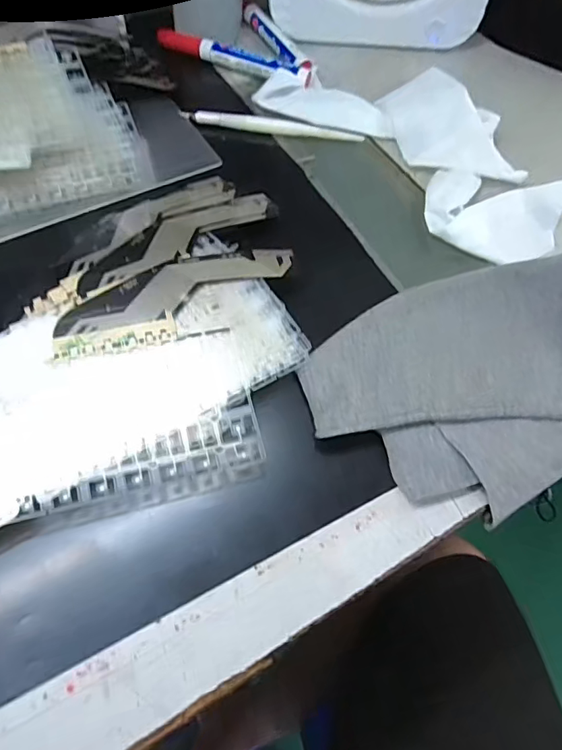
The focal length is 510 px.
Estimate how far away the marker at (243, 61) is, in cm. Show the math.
Opposite edges: (157, 40), (312, 75)
Real size across the view ≈ 13.4 cm
Apparent size = √((312 − 157)² + (75 − 40)²) = 159 px
Depth = focal length × real size / apparent size = 510 × 13.4 / 159 = 43.0 cm
